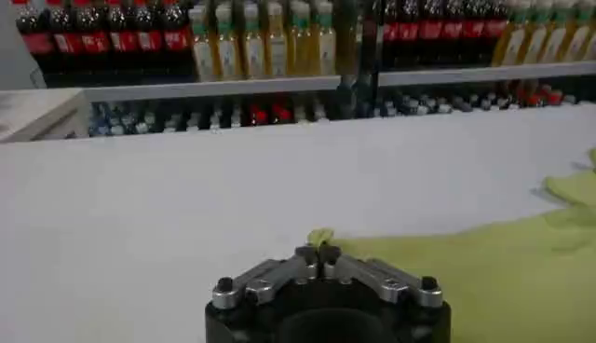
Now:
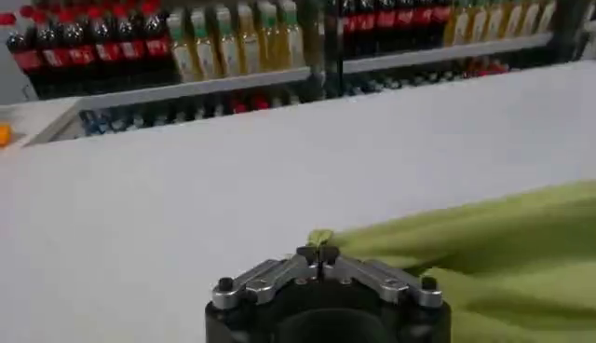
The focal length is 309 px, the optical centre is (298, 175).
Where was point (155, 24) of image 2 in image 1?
[176, 15]
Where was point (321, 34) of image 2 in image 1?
[358, 40]
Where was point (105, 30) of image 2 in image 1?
[122, 17]
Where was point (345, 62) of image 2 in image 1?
[381, 74]
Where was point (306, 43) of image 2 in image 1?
[340, 49]
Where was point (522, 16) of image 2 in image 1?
[588, 38]
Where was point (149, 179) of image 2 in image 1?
[128, 208]
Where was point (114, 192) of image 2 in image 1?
[77, 223]
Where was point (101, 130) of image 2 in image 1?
[111, 125]
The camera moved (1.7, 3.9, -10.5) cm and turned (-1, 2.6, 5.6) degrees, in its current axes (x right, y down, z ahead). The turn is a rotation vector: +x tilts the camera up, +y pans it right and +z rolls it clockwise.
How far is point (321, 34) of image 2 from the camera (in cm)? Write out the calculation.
Same point in image 1: (358, 40)
Lens distortion: small
Corrected for the turn = (358, 40) rotated by (1, -2.6, -5.6) degrees = (330, 30)
Disparity in x = 330 - 321 = 9 px, too small to triangulate
Depth by eye ~ 93.0 cm
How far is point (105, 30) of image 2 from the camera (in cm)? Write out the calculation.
Same point in image 1: (122, 17)
Lens distortion: small
Corrected for the turn = (122, 17) rotated by (1, -2.6, -5.6) degrees = (86, 25)
Disparity in x = 86 - 105 = -19 px
Pixels from centre = 86 - 298 = -212 px
Depth = (focal length * move right - pixels from centre * move ahead) / disparity = (309 * 1.7 - (-212) * (-10.5)) / (-19) = (525.3 - 2226) / (-19) = -1700.7 / (-19) = 89.5 cm
